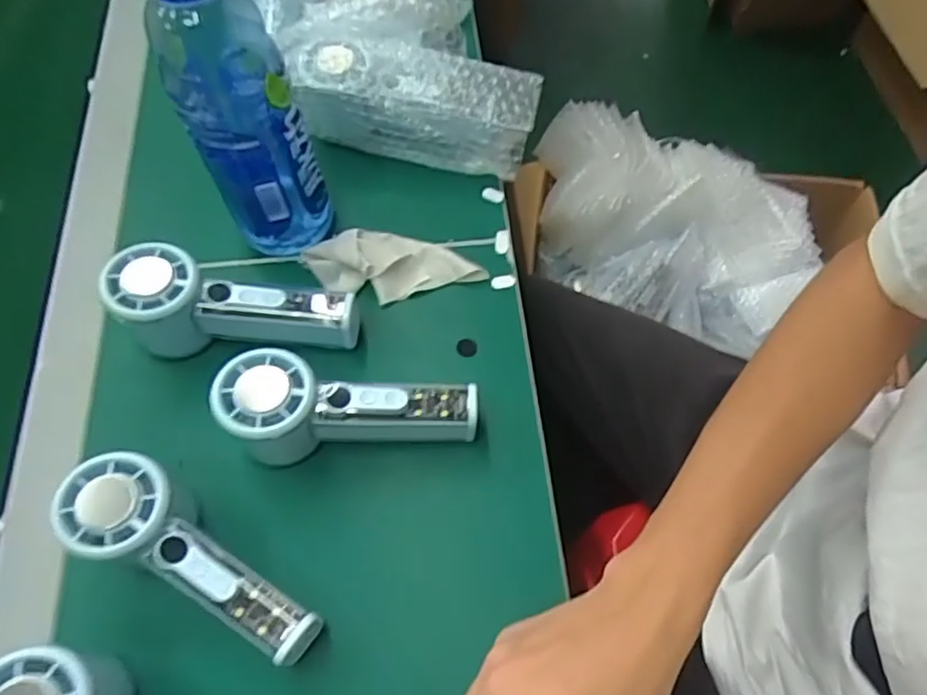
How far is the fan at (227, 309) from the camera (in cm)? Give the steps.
Edge pixels: (100, 276), (355, 347)
Actual size ≈ 17.9 cm
Size in pixels = √((355 - 100)² + (347 - 276)²) = 265 px
Focal length ≈ 640 px
Distance = focal length × actual size / size in pixels = 640 × 17.9 / 265 = 43.2 cm
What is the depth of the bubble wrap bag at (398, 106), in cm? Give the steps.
Edge pixels: (288, 71), (532, 131)
Actual size ≈ 20.2 cm
Size in pixels = √((532 - 288)² + (131 - 71)²) = 251 px
Distance = focal length × actual size / size in pixels = 640 × 20.2 / 251 = 51.5 cm
